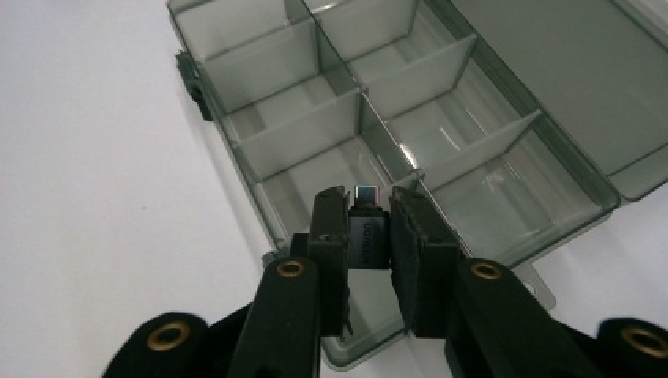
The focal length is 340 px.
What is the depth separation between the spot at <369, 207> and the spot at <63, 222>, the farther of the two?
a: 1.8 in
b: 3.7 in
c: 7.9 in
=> b
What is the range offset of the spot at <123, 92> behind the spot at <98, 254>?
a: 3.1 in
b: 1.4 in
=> b
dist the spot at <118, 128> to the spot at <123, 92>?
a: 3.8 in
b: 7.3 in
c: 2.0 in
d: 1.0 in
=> d
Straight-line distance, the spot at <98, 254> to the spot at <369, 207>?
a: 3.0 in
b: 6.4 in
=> b
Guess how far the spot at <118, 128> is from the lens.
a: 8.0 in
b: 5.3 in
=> a
